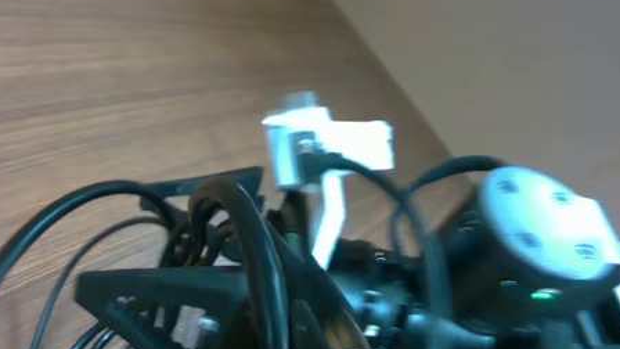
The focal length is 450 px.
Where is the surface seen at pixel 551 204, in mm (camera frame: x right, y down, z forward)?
(104, 13, 203)

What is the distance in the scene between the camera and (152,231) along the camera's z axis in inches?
17.36

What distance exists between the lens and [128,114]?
1.625 ft

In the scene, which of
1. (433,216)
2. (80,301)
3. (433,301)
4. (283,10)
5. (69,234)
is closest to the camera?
(80,301)

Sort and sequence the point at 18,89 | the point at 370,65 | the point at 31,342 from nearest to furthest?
1. the point at 31,342
2. the point at 18,89
3. the point at 370,65

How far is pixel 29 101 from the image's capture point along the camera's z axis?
425mm

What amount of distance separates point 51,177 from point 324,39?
2.094 ft

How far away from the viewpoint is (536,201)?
20.0 centimetres

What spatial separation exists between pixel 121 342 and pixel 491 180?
12.62 inches

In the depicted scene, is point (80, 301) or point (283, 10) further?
point (283, 10)

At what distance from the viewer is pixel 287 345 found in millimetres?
75

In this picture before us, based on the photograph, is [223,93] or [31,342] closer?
[31,342]

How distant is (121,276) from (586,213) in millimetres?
205

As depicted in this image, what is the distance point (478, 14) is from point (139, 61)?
665 millimetres

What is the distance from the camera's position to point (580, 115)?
0.85 m

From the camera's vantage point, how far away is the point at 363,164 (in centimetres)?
20.8

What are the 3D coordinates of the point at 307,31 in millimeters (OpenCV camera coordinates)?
(-5, -283, 880)

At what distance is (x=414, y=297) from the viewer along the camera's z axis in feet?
0.78

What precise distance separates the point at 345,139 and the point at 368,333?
0.10 metres

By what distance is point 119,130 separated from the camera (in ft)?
1.56

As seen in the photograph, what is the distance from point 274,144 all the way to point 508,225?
103 millimetres

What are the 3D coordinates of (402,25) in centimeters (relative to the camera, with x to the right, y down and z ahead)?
(19.7, -32.2, 97.8)

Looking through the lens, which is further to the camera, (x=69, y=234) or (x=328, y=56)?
(x=328, y=56)
